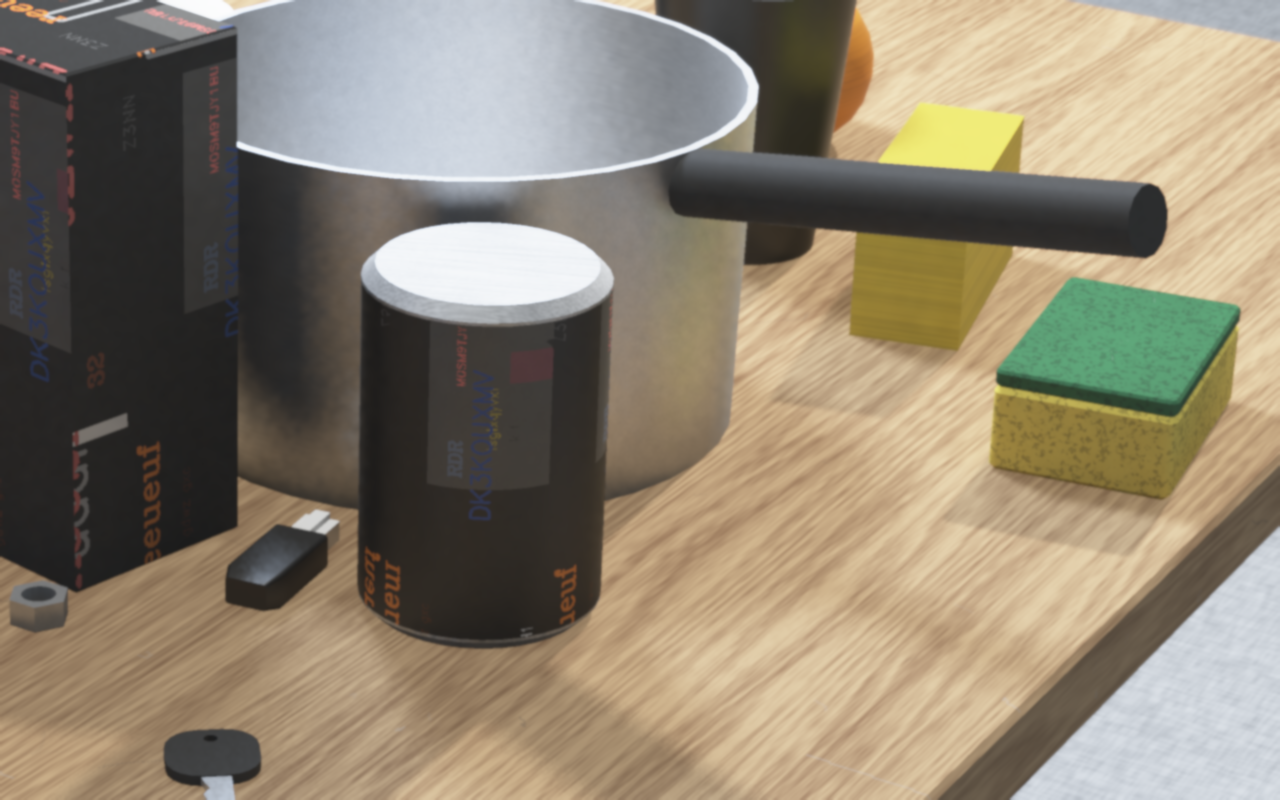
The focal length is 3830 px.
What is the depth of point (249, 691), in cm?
110.5
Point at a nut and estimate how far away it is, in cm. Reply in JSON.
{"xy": [38, 606], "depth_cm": 113.0}
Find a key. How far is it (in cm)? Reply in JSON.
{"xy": [212, 760], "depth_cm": 106.0}
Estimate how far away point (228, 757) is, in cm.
106.1
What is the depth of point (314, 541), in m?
1.171
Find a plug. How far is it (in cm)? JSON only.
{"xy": [281, 563], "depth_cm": 115.6}
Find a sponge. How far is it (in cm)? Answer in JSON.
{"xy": [1114, 387], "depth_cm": 124.6}
